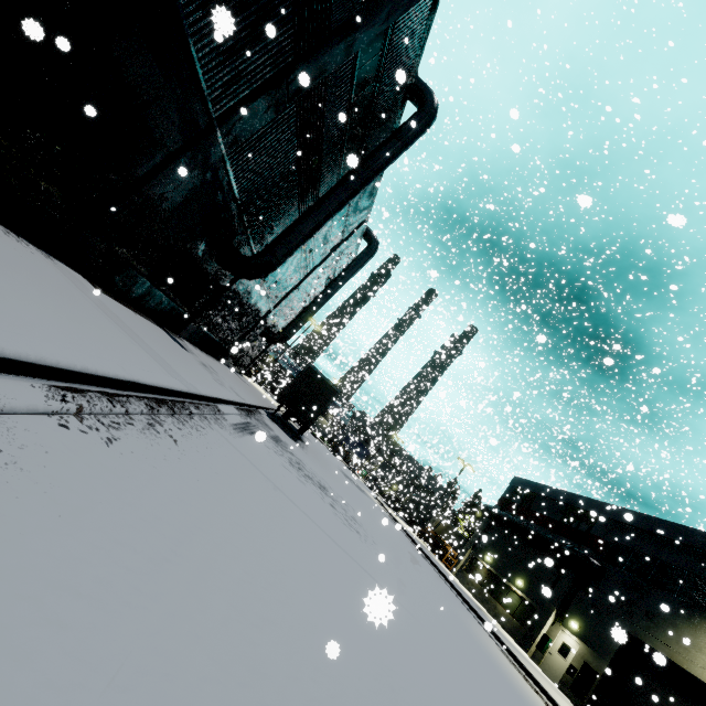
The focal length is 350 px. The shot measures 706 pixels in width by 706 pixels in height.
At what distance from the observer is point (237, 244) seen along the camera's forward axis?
14.4 meters

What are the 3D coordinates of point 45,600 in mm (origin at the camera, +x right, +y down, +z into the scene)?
(-1512, 1219, 1737)

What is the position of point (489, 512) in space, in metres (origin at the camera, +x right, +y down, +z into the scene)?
(12.48, 14.61, 32.34)

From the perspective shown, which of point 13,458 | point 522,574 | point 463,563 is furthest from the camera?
point 463,563

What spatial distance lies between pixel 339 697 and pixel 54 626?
2458 mm

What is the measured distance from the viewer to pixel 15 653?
1460 millimetres

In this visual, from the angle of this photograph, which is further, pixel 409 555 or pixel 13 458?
pixel 409 555

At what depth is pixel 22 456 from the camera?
2428 mm

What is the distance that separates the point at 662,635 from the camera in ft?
55.3

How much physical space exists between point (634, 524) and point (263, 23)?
29791 millimetres

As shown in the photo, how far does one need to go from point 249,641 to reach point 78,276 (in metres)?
9.12

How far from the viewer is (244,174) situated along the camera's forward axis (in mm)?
11484

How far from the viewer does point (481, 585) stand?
28500 millimetres

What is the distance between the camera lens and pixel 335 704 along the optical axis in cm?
286

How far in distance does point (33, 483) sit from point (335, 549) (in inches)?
235

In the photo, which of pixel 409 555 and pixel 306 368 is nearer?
pixel 409 555

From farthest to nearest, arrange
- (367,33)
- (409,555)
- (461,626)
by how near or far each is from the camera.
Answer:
(409,555), (461,626), (367,33)

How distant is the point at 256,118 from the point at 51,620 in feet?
36.9

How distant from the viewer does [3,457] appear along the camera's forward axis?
229 cm

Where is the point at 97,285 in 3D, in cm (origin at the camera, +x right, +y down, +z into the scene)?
(-696, -185, 962)

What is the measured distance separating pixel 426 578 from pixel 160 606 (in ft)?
52.5

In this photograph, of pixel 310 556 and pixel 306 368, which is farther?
pixel 306 368

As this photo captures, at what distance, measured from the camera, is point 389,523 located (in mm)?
26703
